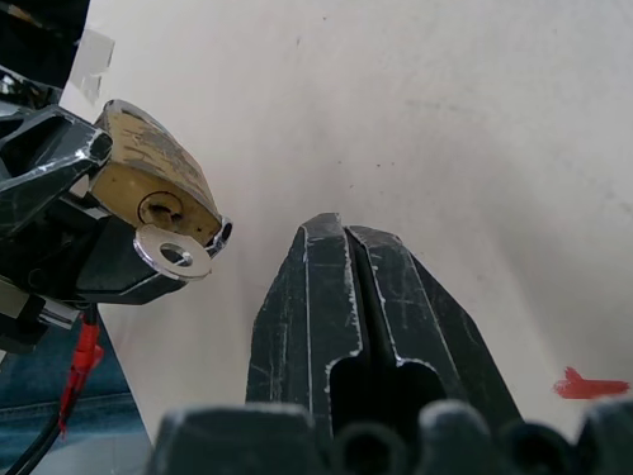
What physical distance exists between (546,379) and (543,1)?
0.106 meters

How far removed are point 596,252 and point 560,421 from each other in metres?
0.042

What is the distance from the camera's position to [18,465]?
293 mm

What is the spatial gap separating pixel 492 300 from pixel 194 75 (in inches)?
9.13

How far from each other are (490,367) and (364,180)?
12.6 cm

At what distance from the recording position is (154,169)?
125 millimetres

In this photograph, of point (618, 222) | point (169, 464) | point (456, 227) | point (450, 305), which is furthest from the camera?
point (456, 227)

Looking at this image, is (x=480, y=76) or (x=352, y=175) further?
(x=352, y=175)

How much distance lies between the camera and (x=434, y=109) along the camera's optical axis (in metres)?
0.167

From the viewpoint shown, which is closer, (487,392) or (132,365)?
(487,392)

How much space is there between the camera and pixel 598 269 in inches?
4.88

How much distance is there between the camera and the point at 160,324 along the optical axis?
273mm

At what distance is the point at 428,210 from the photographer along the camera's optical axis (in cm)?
16.3

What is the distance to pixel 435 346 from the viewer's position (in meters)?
0.063

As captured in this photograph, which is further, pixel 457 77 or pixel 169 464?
pixel 457 77

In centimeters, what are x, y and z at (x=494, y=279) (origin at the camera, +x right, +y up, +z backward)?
(5.0, -1.2, -14.3)

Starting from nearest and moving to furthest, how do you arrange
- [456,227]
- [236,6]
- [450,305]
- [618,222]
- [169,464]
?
[169,464] < [450,305] < [618,222] < [456,227] < [236,6]

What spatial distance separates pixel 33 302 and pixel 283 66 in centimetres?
14.8

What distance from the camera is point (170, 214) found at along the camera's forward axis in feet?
0.454

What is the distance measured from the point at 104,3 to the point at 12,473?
1.347 feet

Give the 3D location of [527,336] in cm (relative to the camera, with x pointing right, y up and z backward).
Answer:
(5.5, -2.6, -13.4)

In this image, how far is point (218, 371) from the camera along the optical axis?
226 millimetres

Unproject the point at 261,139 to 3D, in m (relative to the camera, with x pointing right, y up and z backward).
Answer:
(-0.026, 0.047, -0.236)
